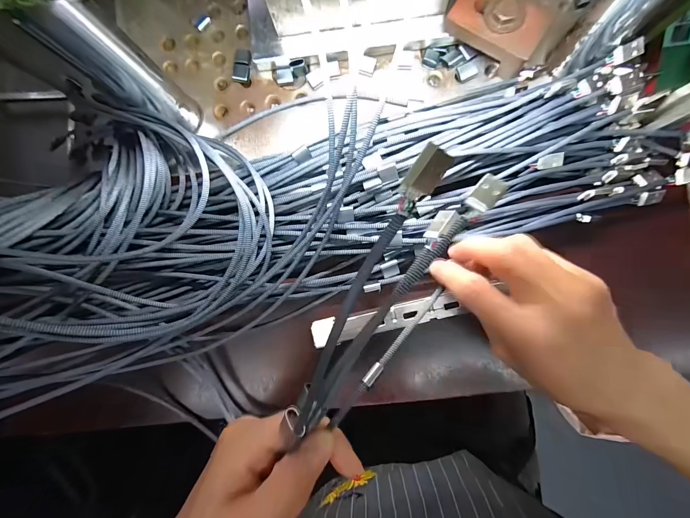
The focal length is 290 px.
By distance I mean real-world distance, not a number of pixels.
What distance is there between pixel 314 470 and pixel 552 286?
0.521 feet

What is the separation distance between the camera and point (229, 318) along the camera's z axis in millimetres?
239

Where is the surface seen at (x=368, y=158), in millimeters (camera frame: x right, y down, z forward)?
(20, -81, 240)

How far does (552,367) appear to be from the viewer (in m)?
0.16

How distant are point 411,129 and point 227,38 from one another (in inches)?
7.96

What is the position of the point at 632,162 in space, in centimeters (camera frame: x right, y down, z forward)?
(23.6, -7.9, 24.2)

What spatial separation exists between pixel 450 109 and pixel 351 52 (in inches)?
4.46

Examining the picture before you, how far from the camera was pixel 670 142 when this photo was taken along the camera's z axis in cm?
23.4

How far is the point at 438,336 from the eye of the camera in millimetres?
349

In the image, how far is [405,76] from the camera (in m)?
0.27

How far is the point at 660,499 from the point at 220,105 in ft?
1.90

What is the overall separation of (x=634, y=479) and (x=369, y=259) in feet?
1.23

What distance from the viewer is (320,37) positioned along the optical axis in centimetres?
28.0

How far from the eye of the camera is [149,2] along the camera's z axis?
28.4 centimetres

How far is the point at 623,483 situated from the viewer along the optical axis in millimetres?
321

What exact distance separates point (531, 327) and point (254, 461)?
0.16m

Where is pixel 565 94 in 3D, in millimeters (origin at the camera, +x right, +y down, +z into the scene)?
(169, -126, 226)

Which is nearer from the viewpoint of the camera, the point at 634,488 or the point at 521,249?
the point at 521,249

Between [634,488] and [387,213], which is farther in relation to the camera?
[634,488]

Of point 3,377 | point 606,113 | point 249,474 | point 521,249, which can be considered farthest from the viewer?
point 606,113

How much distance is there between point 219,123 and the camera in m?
0.28

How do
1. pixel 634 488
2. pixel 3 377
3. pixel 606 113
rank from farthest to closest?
pixel 634 488, pixel 606 113, pixel 3 377

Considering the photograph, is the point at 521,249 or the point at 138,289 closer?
the point at 521,249
